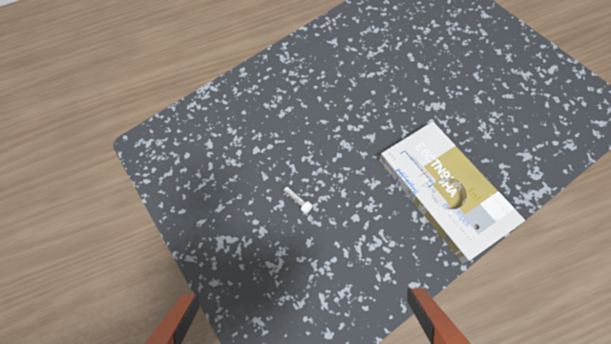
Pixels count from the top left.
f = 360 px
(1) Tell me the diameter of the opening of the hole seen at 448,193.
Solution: ~29 mm
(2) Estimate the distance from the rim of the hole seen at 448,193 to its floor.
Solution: ~10 mm
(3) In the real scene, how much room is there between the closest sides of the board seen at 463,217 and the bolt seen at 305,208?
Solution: ~76 mm
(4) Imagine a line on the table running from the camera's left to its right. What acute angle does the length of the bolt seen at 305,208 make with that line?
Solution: ~43°
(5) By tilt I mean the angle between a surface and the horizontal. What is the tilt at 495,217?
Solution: ~0°
